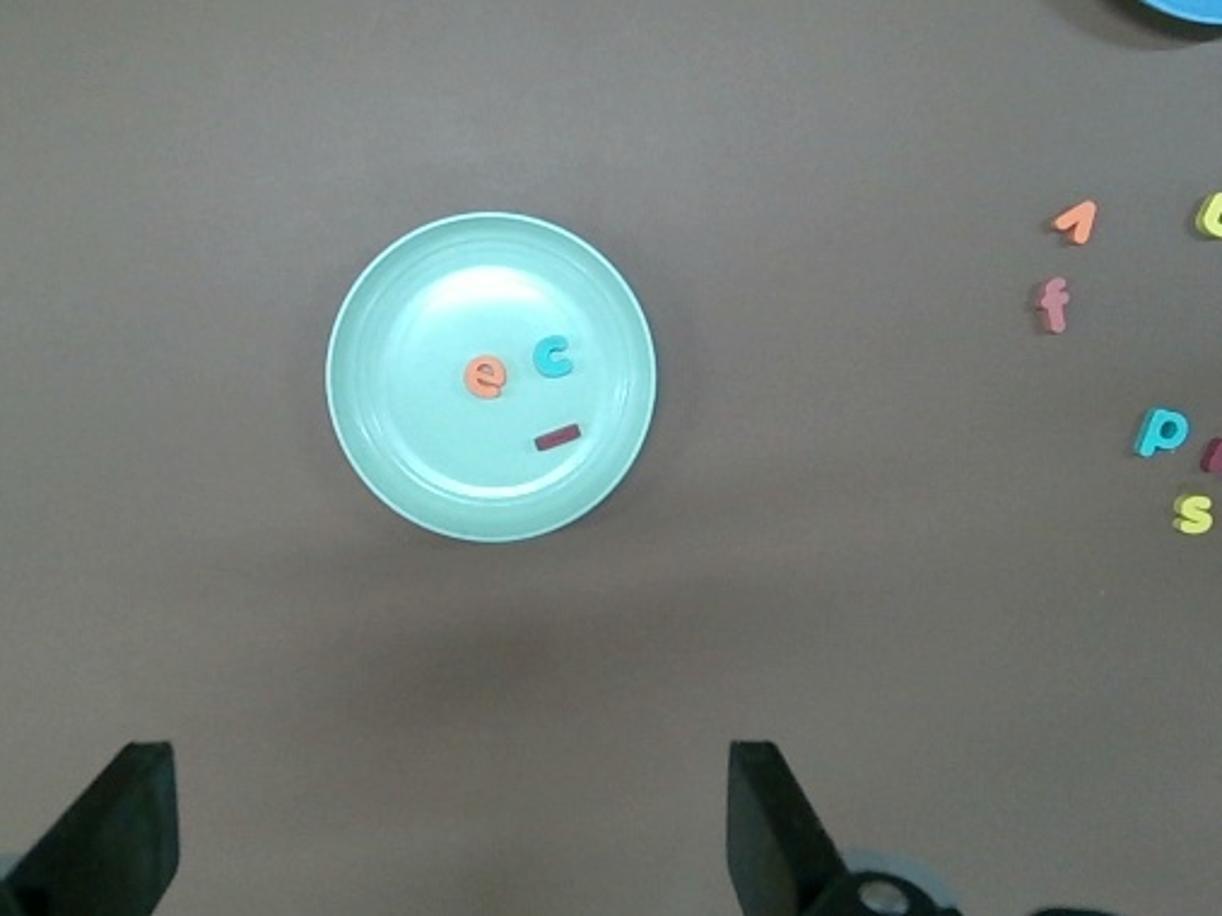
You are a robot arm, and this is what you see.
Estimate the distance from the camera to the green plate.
The depth is 0.580 metres.
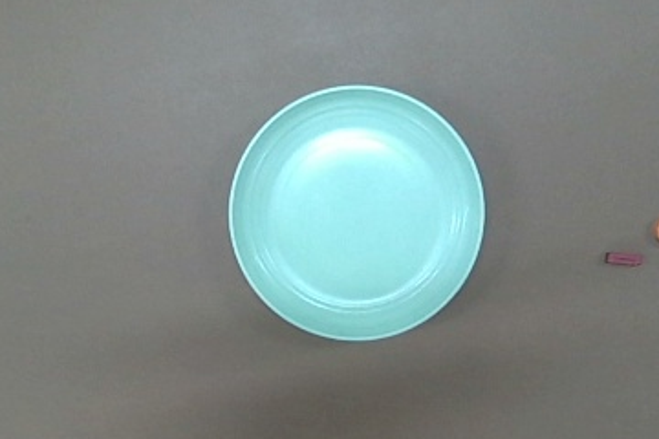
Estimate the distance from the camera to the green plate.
The depth is 0.566 metres.
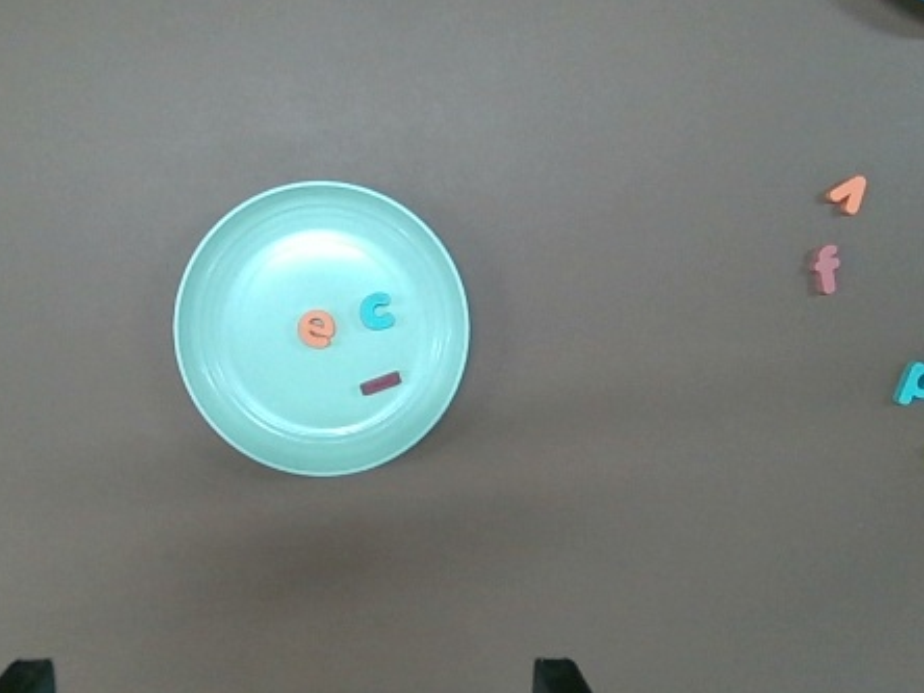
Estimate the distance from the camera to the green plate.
The depth is 0.554 metres.
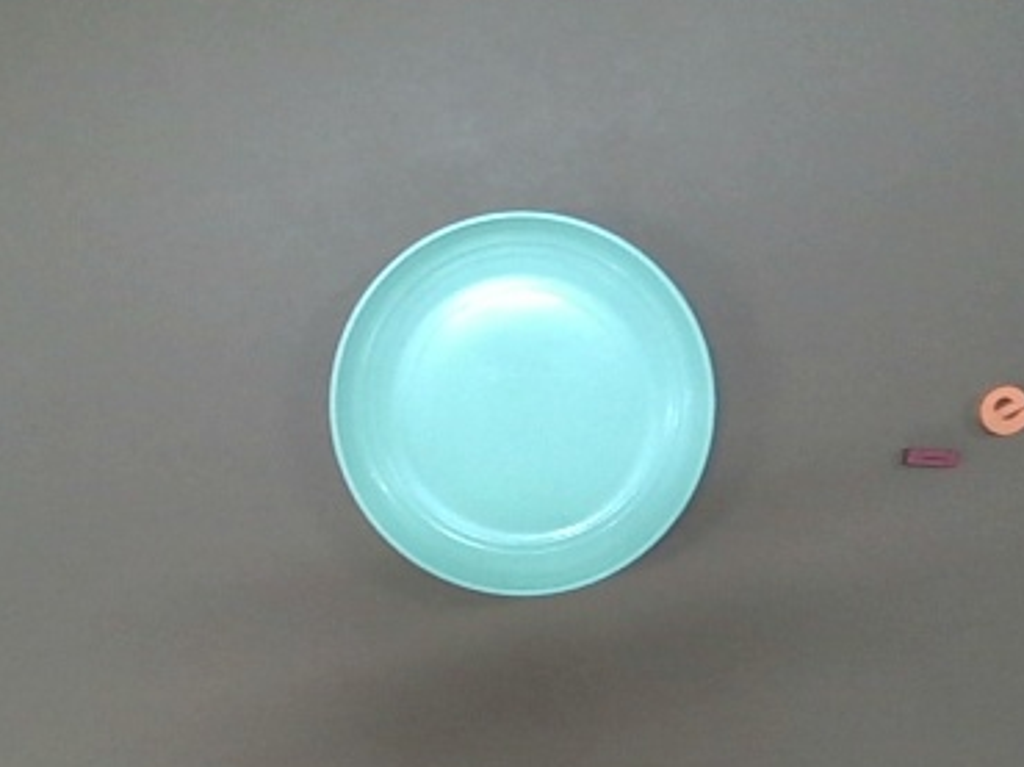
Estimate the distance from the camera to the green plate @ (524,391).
The depth is 0.567 metres.
